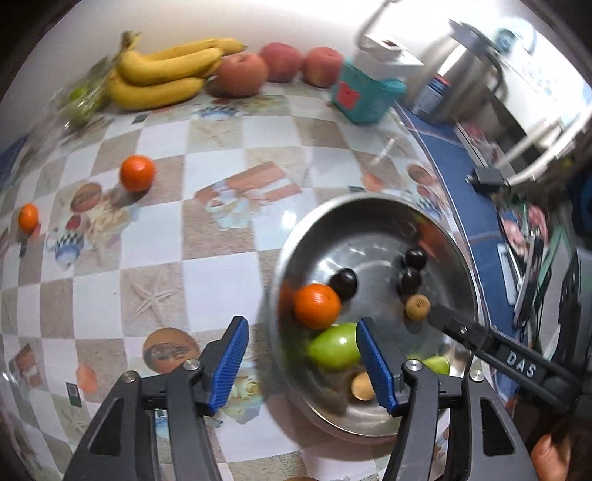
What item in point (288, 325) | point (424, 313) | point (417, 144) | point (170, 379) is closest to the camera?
point (170, 379)

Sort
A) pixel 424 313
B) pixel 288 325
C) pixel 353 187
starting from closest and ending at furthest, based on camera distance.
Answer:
pixel 288 325 < pixel 424 313 < pixel 353 187

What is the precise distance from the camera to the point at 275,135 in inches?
9.49

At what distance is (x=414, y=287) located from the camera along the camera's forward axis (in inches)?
8.10

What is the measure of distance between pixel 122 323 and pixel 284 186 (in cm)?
20.3

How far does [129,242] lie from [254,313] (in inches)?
5.38

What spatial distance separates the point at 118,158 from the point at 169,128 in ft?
0.24

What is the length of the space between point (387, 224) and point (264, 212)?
12.8cm

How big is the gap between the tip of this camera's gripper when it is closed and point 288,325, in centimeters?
4.1

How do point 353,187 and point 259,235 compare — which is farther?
point 353,187

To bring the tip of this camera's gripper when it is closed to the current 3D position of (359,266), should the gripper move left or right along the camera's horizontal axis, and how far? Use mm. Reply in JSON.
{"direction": "right", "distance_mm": 58}

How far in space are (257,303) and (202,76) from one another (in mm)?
323

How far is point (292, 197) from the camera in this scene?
0.22 metres

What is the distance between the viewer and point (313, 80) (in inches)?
11.49

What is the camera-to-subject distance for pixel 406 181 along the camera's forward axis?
27.2 cm

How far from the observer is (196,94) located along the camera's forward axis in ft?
0.80

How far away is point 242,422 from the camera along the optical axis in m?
0.15

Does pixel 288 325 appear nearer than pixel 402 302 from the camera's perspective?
Yes

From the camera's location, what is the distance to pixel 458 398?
57mm

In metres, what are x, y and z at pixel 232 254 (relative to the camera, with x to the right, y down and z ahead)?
(-0.058, -0.005, 0.190)

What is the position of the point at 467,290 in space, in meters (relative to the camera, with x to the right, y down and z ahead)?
(0.195, 0.035, 0.210)

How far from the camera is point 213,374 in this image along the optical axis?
2.78 inches

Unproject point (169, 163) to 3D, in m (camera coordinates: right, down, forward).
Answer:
(-0.140, -0.104, 0.199)

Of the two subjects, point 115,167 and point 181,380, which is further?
point 115,167

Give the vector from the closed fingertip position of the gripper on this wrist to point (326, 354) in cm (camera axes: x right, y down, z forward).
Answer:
(1.9, 3.3, 2.3)

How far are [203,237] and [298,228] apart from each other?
0.09 metres

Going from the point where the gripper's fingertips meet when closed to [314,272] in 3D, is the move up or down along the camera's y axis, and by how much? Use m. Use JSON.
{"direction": "up", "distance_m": 0.024}
